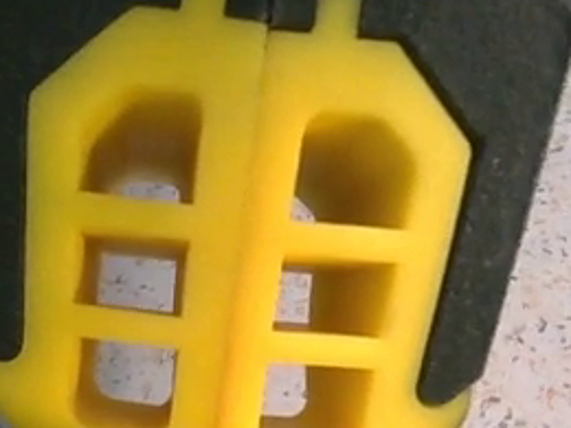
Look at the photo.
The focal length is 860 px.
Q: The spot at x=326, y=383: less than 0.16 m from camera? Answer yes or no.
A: Yes
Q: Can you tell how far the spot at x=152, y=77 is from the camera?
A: 0.076 m
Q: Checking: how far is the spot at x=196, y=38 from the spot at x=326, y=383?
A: 0.039 m
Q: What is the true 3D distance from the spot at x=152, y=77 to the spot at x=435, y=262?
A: 0.031 m
